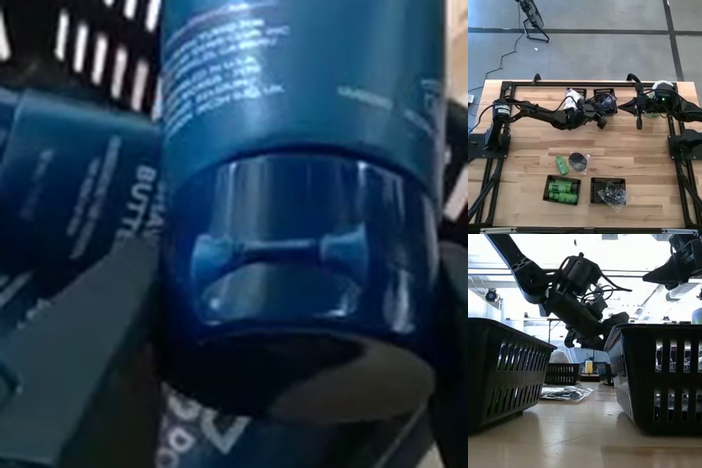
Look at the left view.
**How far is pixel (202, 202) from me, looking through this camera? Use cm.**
9.4cm.

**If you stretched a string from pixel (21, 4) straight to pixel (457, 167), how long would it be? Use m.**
0.118m.

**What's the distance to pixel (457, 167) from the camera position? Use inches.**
7.4in.

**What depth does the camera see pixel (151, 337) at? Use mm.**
91mm.

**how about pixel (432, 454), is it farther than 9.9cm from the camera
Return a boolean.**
True

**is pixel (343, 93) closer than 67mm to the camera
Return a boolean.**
False

